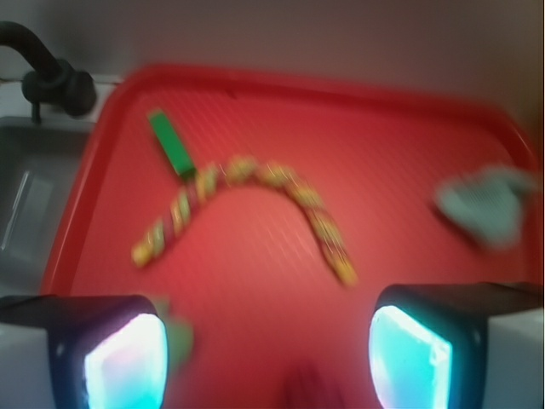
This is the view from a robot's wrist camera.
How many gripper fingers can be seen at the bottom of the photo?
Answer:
Two
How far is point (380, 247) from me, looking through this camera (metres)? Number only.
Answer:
0.249
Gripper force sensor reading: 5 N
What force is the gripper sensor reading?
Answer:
5 N
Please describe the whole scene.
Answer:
A red tray holds several items, including a twisted yellow and reddish rope-like object, a small green block and a crumpled grey-green item. A grey sink with a dark tap is at the left. Two gripper fingers with glowing pale blue pads reach in from the bottom, and some other items are blurred.
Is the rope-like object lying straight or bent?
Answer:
It is bent into an arch.
